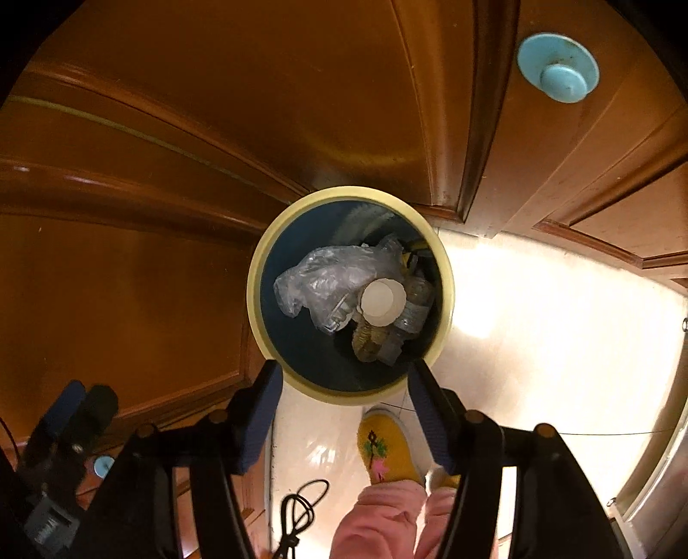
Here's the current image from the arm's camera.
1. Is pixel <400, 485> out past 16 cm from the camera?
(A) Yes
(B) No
A
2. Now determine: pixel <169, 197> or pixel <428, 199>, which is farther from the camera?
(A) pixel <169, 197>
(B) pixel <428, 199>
B
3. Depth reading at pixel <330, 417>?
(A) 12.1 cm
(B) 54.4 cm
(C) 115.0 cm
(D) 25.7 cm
B
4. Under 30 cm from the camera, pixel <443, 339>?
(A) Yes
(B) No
A
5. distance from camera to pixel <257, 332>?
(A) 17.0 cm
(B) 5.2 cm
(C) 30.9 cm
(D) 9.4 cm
C
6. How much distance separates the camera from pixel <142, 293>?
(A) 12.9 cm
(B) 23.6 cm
B
